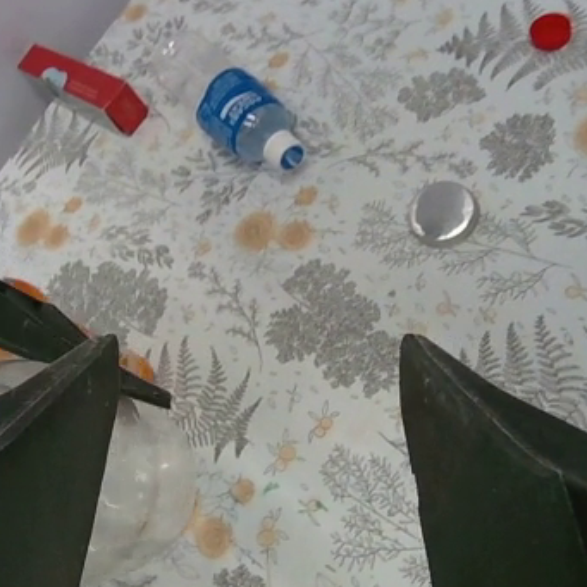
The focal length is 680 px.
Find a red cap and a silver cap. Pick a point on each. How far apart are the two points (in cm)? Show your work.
Red cap: at (551, 31), depth ≈ 54.8 cm
Silver cap: at (444, 207), depth ≈ 52.6 cm
Gap in the image plane ≈ 17.3 cm
Depth gap = 54.8 - 52.6 = 2.2 cm
Distance = sqrt(gap in the image plane^2 + depth gap^2) = sqrt(17.3^2 + 2.2^2) = 17.4 cm
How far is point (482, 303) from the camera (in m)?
0.48
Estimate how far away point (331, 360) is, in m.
0.52
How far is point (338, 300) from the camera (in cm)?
53.6
